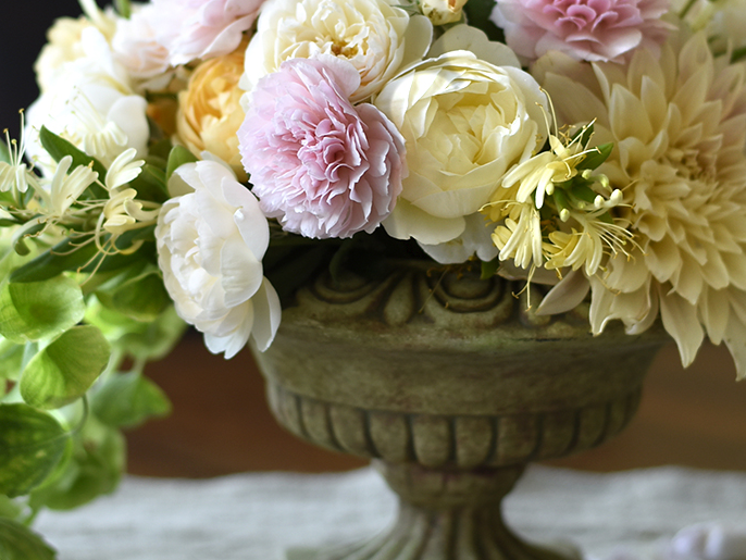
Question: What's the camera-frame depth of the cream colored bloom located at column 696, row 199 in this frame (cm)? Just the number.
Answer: 79.2

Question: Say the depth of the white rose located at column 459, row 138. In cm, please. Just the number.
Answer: 77.0

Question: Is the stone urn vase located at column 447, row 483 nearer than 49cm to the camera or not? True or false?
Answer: false

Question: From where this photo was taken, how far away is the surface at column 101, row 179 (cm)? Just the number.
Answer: 80.7

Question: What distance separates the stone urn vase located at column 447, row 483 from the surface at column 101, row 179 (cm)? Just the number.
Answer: 20.4

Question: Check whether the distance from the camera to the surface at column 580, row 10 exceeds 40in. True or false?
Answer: false

